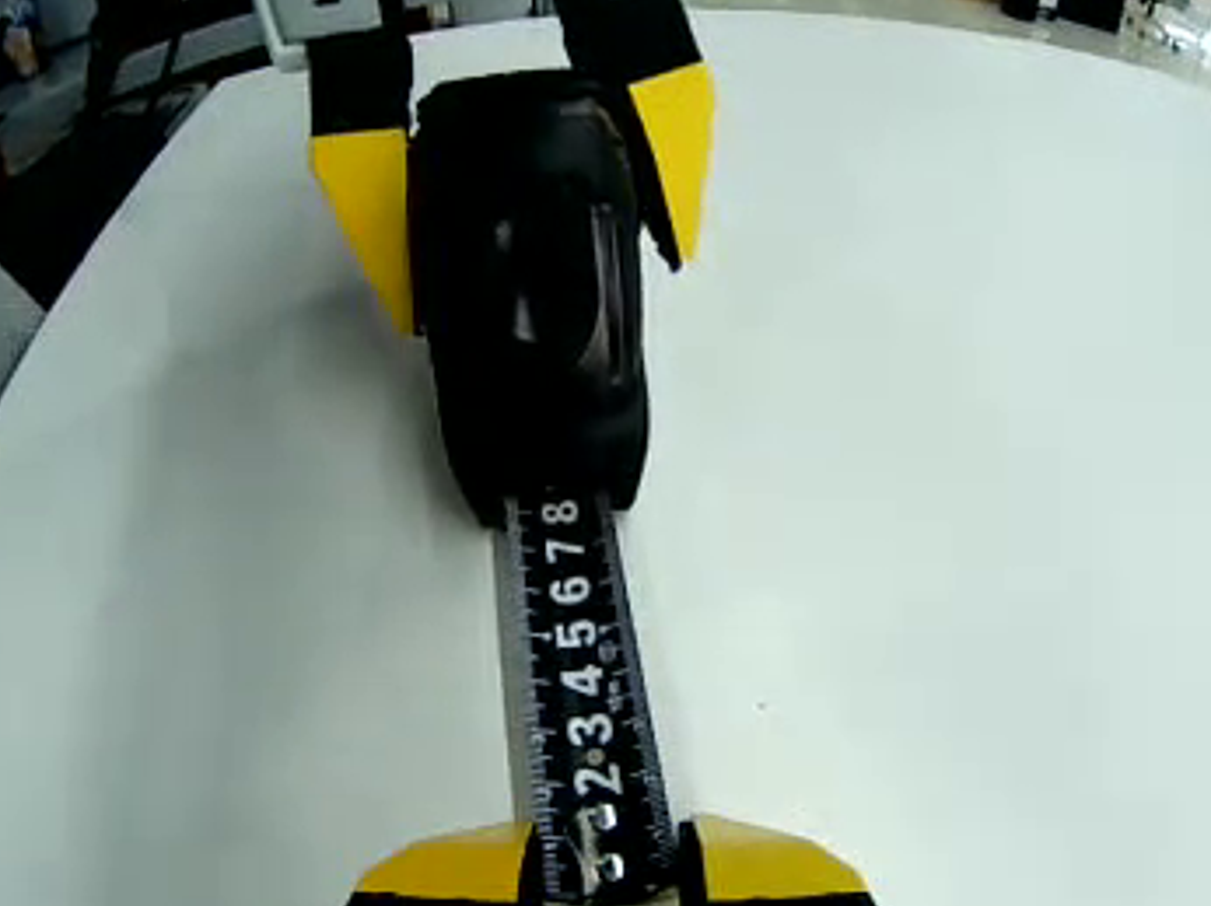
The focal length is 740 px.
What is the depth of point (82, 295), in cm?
25.7
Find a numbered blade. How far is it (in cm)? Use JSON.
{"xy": [586, 722], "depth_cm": 12.9}
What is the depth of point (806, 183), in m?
0.274
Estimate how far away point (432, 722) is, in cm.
14.2
